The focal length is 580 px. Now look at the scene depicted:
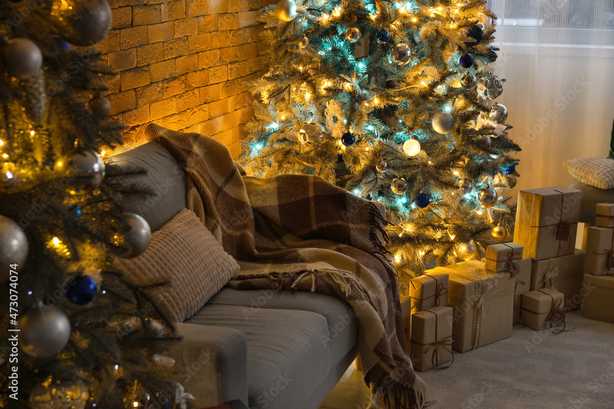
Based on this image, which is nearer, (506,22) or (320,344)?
(320,344)

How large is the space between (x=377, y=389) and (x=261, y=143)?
4.88ft

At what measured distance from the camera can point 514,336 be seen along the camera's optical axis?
2.66 meters

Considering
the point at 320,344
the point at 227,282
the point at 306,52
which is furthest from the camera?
the point at 306,52

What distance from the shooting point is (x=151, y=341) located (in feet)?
3.34

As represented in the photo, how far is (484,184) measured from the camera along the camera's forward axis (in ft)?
9.91

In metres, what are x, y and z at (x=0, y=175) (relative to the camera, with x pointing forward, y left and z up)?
(0.85, 0.44, 0.04)

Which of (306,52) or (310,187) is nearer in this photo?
(310,187)

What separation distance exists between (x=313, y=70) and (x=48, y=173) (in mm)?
2101

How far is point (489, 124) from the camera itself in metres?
2.97

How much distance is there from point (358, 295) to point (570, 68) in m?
2.65

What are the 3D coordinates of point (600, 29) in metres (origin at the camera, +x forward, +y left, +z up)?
(3.64, -1.83, 1.09)

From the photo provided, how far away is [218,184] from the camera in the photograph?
2.33 m

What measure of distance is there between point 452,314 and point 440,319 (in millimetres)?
84

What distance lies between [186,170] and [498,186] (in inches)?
67.9

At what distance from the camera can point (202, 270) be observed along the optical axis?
1871mm

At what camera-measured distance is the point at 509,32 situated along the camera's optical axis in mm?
3836

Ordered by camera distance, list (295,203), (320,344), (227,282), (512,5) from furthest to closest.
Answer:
(512,5), (295,203), (227,282), (320,344)

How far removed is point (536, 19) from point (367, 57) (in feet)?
5.00

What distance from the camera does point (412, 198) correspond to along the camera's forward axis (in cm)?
289

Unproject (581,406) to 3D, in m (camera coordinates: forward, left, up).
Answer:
(2.08, -0.97, -0.72)

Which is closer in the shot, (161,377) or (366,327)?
(161,377)

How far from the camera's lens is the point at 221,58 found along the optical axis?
2.98m
